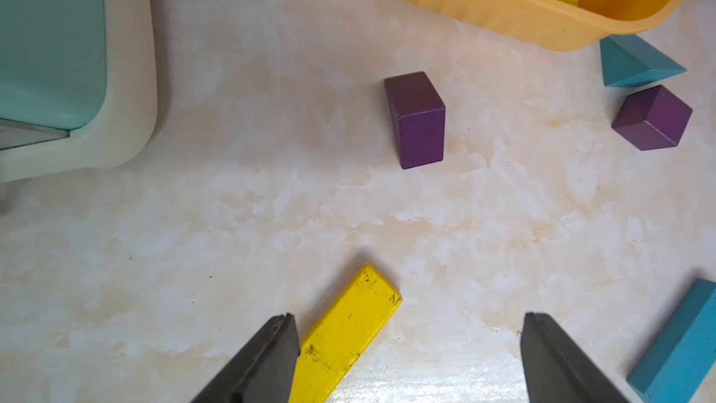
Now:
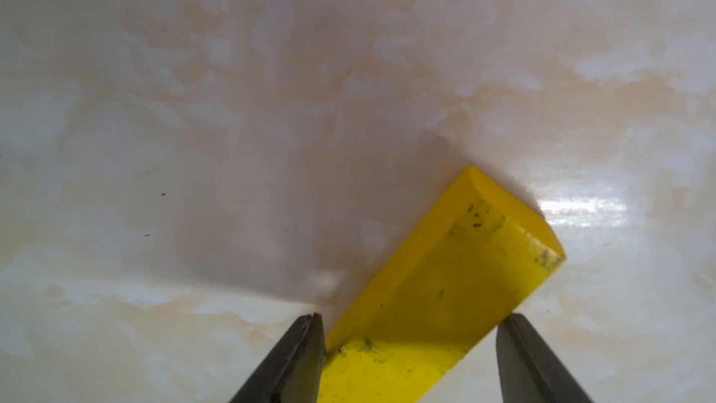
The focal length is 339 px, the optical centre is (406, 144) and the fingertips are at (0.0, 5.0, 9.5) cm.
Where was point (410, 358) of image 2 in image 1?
[331, 358]
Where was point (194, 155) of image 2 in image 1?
[232, 255]
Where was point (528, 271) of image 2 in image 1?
[387, 304]
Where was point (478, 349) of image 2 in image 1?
[364, 354]
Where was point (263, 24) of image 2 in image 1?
[278, 199]
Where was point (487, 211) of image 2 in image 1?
[371, 274]
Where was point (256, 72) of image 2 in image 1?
[270, 217]
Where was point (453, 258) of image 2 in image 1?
[356, 296]
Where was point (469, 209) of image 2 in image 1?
[364, 273]
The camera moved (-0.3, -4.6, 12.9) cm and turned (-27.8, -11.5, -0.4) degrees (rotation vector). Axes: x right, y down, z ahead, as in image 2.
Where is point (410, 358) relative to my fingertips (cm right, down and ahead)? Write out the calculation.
In image 1: (331, 358)
Lens distortion: small
Corrected for the turn = (331, 358) rotated by (27.8, 11.5, 0.4) degrees = (407, 168)
Disparity in y = 168 - 358 = -190 px
Pixels from centre = 168 - 144 = 24 px
Depth = (focal length * move down - pixels from centre * move ahead) / disparity = (339 * (-4.6) - 24 * 12.9) / (-190) = (-1559.4 - 309.6) / (-190) = -1869 / (-190) = 9.8 cm
Right of the camera: about 0.1 cm
Down from the camera: about 5.8 cm
Offset = (right, down, depth) - fingertips = (0.1, 5.8, 9.8) - (0.0, 5.0, 9.5) = (0.1, 0.8, 0.3) cm
Would the fingertips close on that exact spot? yes
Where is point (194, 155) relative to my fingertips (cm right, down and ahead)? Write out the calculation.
In image 1: (232, 255)
Lens distortion: small
Corrected for the turn = (232, 255) rotated by (27.8, 11.5, 0.4) degrees = (316, 83)
Disparity in x = 316 - 194 = 122 px
Pixels from centre = 316 - 406 = -90 px
Depth = (focal length * move right - pixels from centre * move ahead) / disparity = (339 * (-0.3) - (-90) * 12.9) / 122 = (-101.7 - (-1161)) / 122 = 1059.3 / 122 = 8.7 cm
Right of the camera = (x - centre x) * depth / focal length = (194 - 406) * 8.7 / 339 = -5.4 cm
Down from the camera = (y - centre y) * depth / focal length = (155 - 144) * 8.7 / 339 = 0.3 cm
Offset = (right, down, depth) - fingertips = (-5.4, 0.3, 8.7) - (0.0, 5.0, 9.5) = (-5.4, -4.7, -0.8) cm
Would the fingertips close on that exact spot? no
